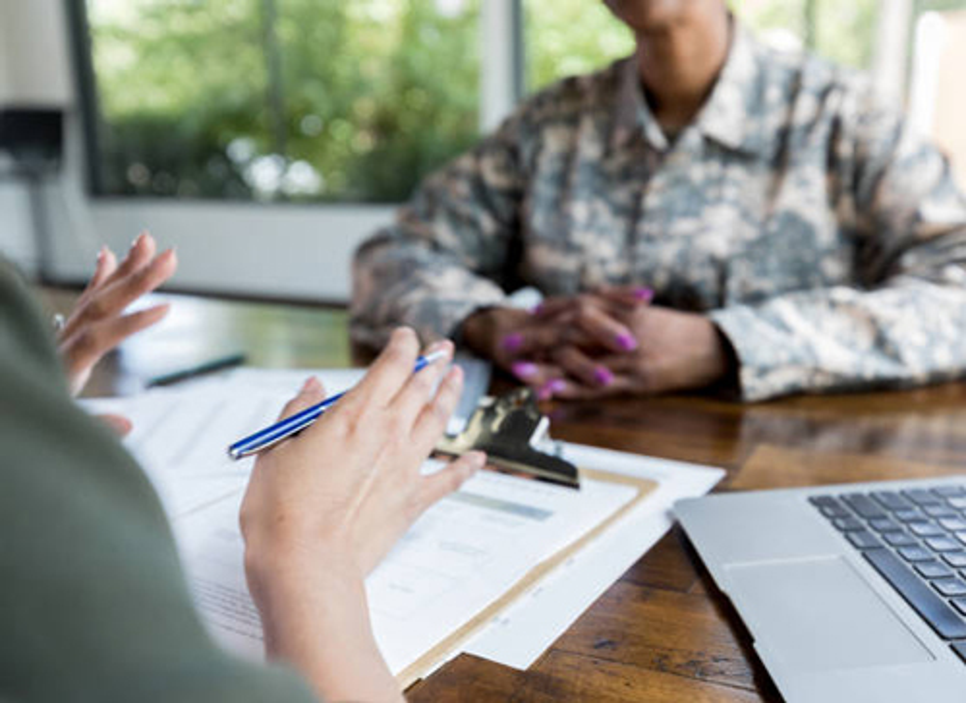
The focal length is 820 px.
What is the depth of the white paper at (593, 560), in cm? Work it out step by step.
Edges: (467, 653), (667, 460)
Real size ≈ 16.9 cm
Apparent size = √((667 - 467)² + (653 - 460)²) = 278 px
Depth = focal length × real size / apparent size = 820 × 16.9 / 278 = 49.8 cm
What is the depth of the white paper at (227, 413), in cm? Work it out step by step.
Edges: (123, 417), (361, 372)
Real size ≈ 22.8 cm
Apparent size = √((361 - 123)² + (417 - 372)²) = 242 px
Depth = focal length × real size / apparent size = 820 × 22.8 / 242 = 77.3 cm
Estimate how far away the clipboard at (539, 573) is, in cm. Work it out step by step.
Edges: (401, 685), (653, 480)
Real size ≈ 18.9 cm
Apparent size = √((653 - 401)² + (685 - 480)²) = 325 px
Depth = focal length × real size / apparent size = 820 × 18.9 / 325 = 47.7 cm
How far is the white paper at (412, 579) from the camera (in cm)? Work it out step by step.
Edges: (175, 521), (626, 504)
Real size ≈ 27.4 cm
Apparent size = √((626 - 175)² + (521 - 504)²) = 451 px
Depth = focal length × real size / apparent size = 820 × 27.4 / 451 = 49.8 cm
